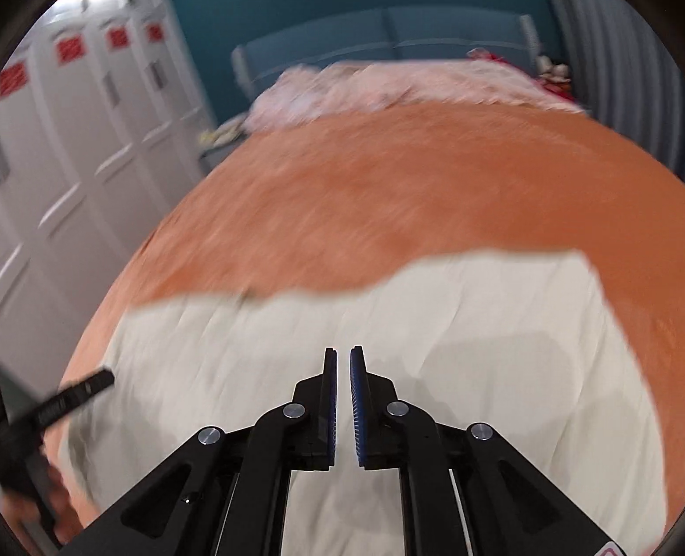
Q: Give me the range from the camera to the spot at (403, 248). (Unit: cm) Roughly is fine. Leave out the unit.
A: 32
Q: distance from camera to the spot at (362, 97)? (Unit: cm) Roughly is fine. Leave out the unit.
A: 103
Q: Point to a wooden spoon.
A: not visible
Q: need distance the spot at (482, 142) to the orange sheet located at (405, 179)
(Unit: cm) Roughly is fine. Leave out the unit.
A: 28
